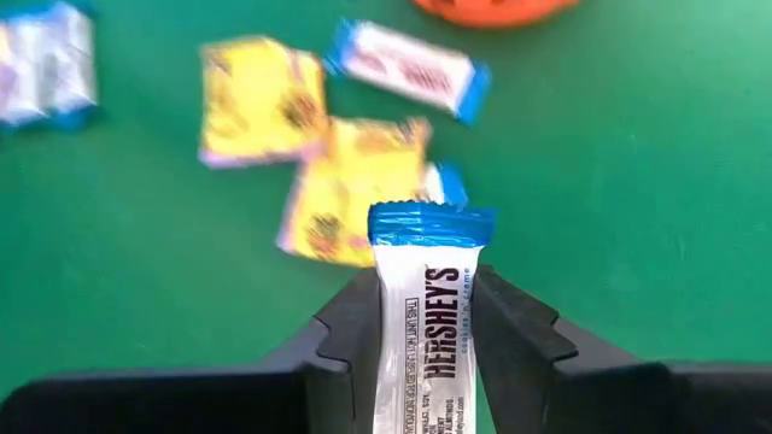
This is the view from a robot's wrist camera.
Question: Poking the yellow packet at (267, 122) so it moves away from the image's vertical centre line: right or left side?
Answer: right

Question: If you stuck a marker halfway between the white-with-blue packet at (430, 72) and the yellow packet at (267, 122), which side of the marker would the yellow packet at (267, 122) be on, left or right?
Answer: left

